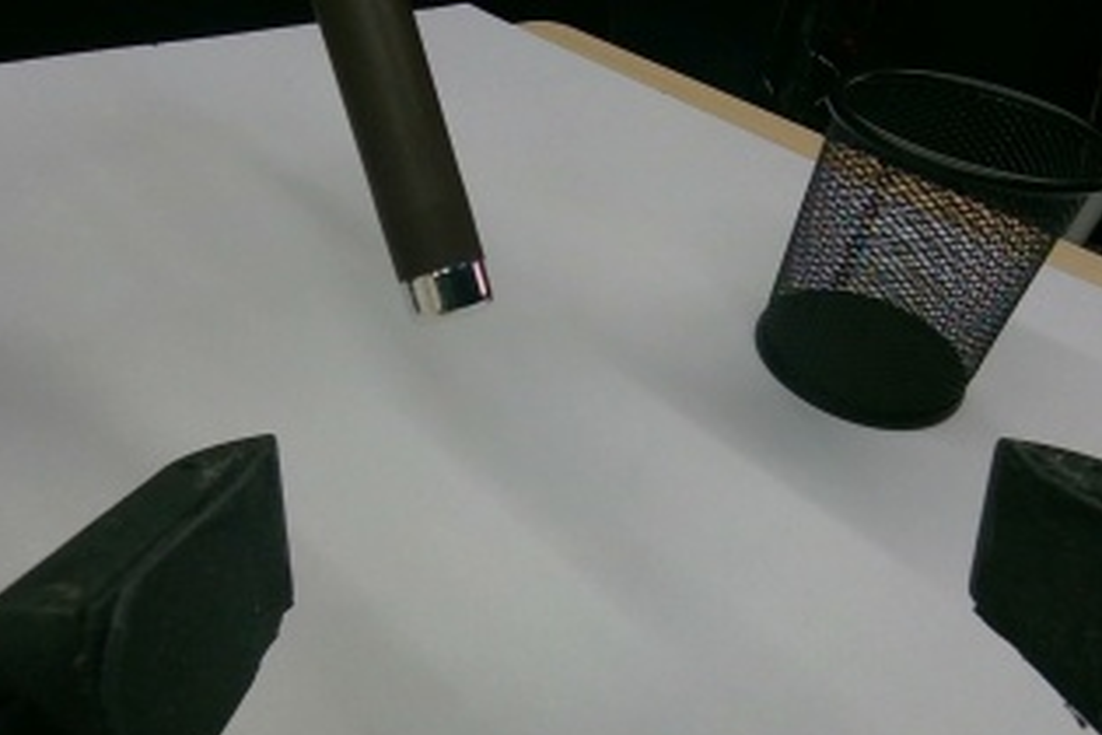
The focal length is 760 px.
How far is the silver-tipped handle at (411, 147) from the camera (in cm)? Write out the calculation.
Actual span: about 1.7 cm
Opposite edges: (361, 163), (444, 137)
Span in pixels = sqrt((444 - 361)^2 + (163 - 137)^2) = 87 px
Depth = focal length * actual span / span in pixels = 760 * 1.7 / 87 = 14.9 cm
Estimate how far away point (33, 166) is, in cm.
33.9
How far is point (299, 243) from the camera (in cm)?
31.8
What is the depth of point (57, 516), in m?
0.21
